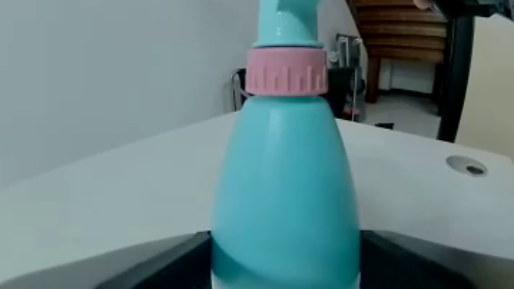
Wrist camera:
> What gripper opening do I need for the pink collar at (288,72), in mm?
15 mm
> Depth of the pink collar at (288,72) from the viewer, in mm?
64 mm
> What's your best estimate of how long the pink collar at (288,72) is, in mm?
26 mm
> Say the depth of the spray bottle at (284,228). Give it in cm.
6.3 cm
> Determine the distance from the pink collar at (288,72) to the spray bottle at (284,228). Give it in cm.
4.8 cm
